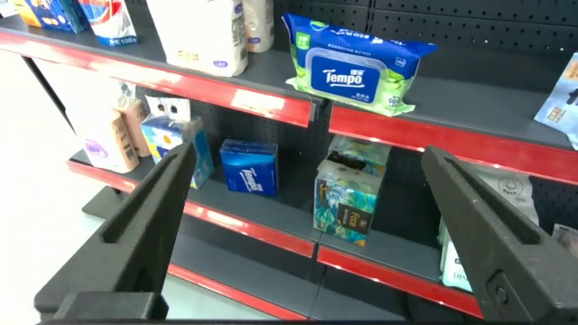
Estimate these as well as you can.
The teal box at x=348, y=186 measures 13.3 centimeters across.
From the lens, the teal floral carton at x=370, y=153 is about 67.6 centimeters away.
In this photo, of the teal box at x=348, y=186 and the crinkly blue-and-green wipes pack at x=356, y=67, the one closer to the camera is the crinkly blue-and-green wipes pack.
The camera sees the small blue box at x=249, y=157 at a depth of 77.7 centimeters.
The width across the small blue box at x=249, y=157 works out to 14.8 centimeters.
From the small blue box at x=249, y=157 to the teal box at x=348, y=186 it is 28.7 centimeters.
